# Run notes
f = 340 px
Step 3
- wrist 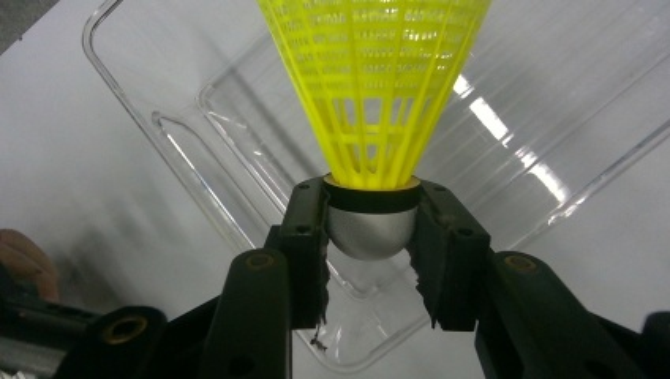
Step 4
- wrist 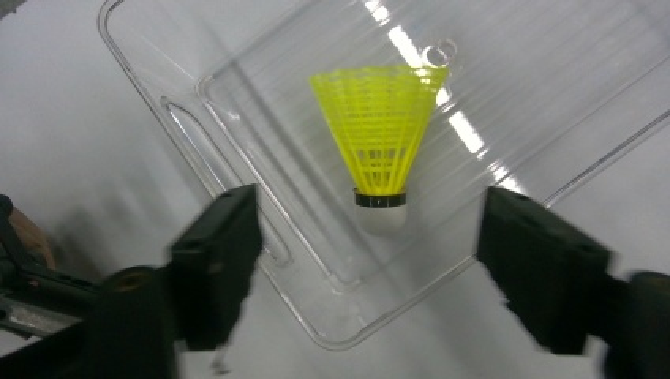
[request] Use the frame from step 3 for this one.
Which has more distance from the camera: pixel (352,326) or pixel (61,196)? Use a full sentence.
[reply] When pixel (61,196) and pixel (352,326) are compared by camera distance, the farther is pixel (61,196).
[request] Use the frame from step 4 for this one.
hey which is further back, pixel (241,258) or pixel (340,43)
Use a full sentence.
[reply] Given pixel (241,258) and pixel (340,43), the farther one from the lens is pixel (340,43).
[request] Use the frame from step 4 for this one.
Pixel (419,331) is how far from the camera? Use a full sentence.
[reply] From where the picture was taken, pixel (419,331) is about 7.5 inches away.
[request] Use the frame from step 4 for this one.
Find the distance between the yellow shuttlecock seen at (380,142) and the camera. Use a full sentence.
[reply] The distance between the lens and the yellow shuttlecock seen at (380,142) is 6.6 inches.
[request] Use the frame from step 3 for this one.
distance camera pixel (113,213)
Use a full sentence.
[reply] The camera depth at pixel (113,213) is 8.3 inches.
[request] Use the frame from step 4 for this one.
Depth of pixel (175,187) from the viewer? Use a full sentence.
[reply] From where the picture was taken, pixel (175,187) is about 8.1 inches away.
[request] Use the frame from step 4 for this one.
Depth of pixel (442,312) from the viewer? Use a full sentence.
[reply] Relative to the camera, pixel (442,312) sits at a depth of 7.5 inches.
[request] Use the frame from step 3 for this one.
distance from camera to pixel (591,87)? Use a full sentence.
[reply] Pixel (591,87) lies at roughly 6.7 inches from the camera.
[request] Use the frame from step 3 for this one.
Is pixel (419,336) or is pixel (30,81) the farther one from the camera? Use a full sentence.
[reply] Comparing pixel (30,81) and pixel (419,336), the more distant object is pixel (30,81).
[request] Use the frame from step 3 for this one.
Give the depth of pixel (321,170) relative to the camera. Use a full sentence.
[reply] Pixel (321,170) lies at roughly 7.5 inches from the camera.
